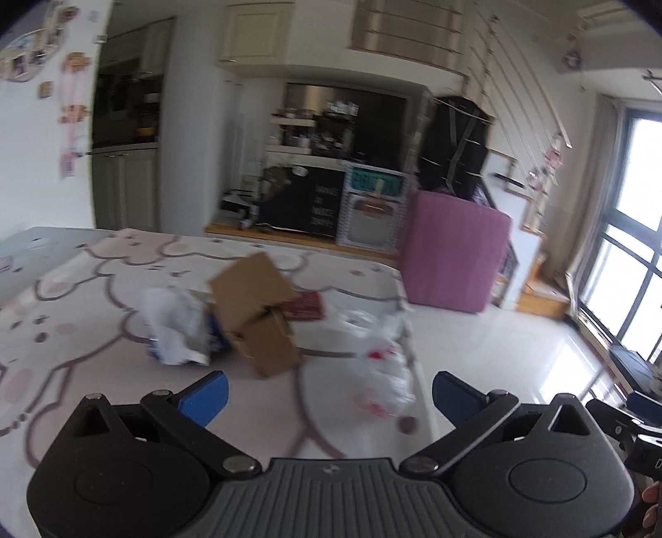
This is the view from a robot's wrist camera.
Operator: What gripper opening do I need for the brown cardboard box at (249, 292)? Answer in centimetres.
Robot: 8.7 centimetres
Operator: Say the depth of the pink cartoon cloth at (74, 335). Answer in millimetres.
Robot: 343 millimetres
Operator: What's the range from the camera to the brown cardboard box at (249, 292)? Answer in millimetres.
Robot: 339 millimetres
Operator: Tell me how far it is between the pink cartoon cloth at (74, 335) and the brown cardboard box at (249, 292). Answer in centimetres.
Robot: 30.0 centimetres
